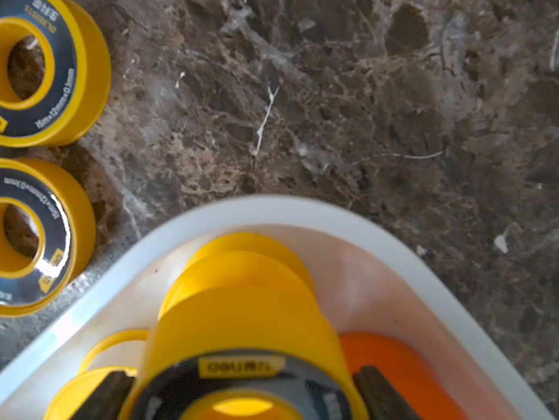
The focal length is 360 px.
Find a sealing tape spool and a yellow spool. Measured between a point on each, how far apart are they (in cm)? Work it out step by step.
Sealing tape spool: pixel (3, 9), depth ≈ 12.4 cm
Yellow spool: pixel (241, 332), depth ≈ 7.6 cm
Difference in the image plane ≈ 11.7 cm
Depth difference = 12.4 − 7.6 = 4.8 cm
Straight-line distance = √(difference in the image plane² + depth difference²) = √(11.7² + 4.8²) = 12.6 cm
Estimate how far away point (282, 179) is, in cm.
14.5
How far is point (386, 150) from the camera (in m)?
0.142
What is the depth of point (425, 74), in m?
0.138
